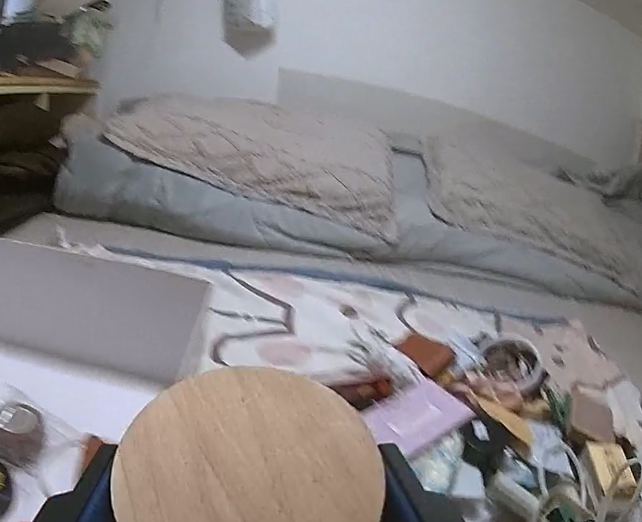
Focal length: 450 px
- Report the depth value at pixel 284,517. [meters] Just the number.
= 0.086
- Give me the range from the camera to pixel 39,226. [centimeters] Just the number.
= 78.4
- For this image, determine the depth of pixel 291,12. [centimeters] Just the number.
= 122.9
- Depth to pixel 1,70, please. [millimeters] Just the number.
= 967
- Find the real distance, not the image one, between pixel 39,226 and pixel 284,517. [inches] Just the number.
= 35.7
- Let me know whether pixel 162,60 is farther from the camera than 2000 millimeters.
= no
